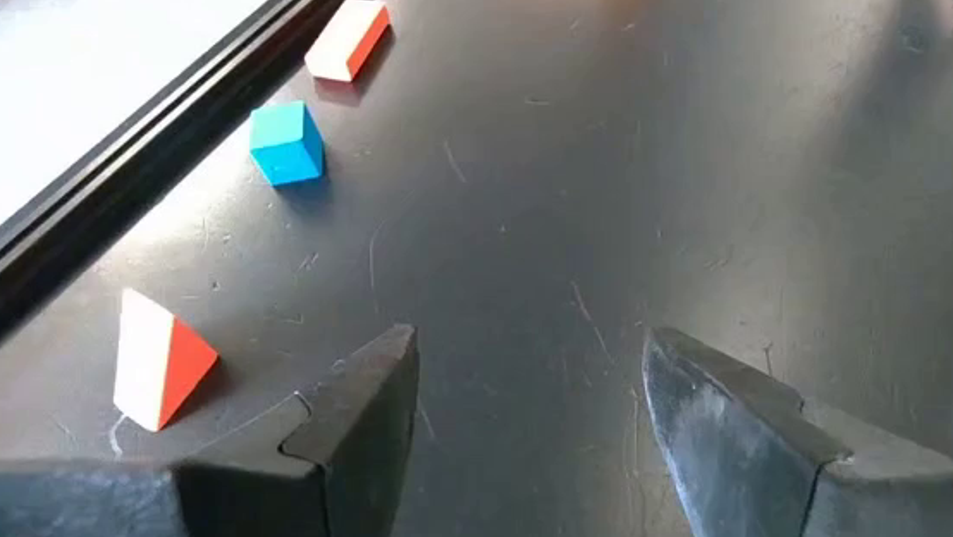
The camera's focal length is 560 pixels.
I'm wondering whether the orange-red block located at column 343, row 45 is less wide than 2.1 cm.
nope
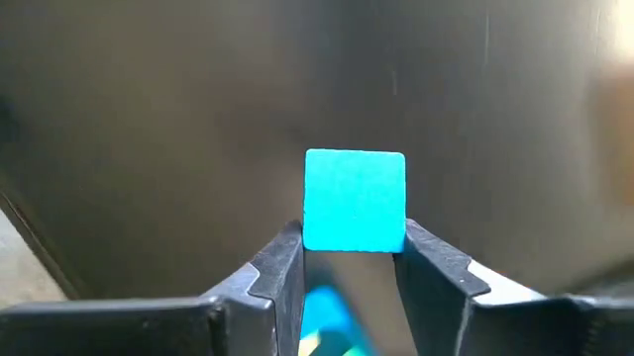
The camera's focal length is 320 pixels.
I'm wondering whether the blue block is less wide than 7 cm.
yep
